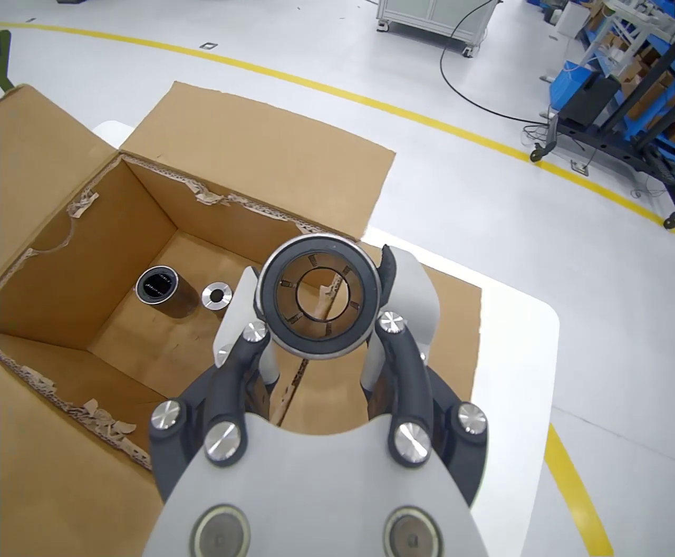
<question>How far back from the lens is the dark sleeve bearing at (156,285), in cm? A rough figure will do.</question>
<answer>32 centimeters</answer>
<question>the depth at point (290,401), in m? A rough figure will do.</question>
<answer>0.19 meters</answer>
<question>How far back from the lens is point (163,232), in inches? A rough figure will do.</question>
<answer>15 inches</answer>
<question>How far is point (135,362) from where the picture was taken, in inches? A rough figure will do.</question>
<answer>13 inches</answer>
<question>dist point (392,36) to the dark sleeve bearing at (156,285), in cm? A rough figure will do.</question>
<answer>305 centimeters</answer>
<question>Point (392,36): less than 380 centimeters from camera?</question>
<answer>yes</answer>
